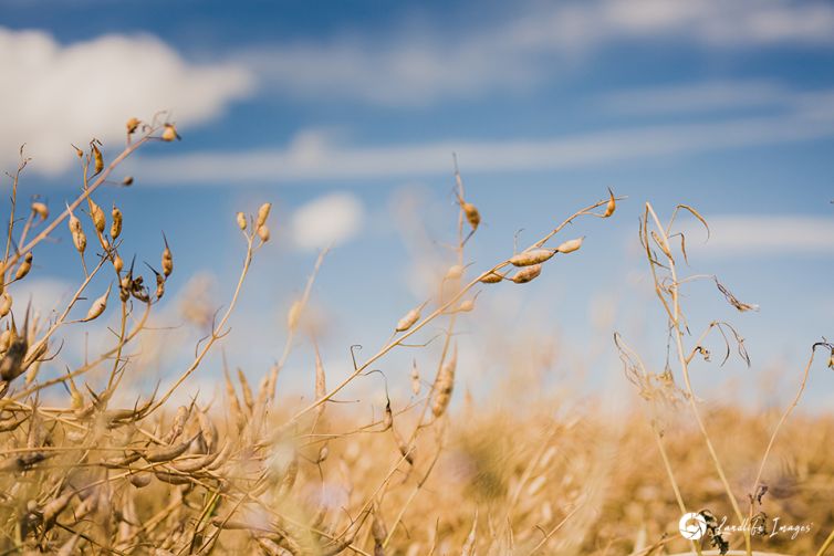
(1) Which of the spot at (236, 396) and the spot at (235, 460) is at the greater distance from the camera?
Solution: The spot at (236, 396), it's more distant.
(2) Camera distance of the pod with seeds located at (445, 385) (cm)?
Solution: The pod with seeds located at (445, 385) sits about 69.7 centimeters away.
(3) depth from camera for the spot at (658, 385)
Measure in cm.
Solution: That's 68.4 centimeters.
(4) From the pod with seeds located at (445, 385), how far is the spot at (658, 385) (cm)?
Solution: Roughly 13.9 centimeters in a straight line.
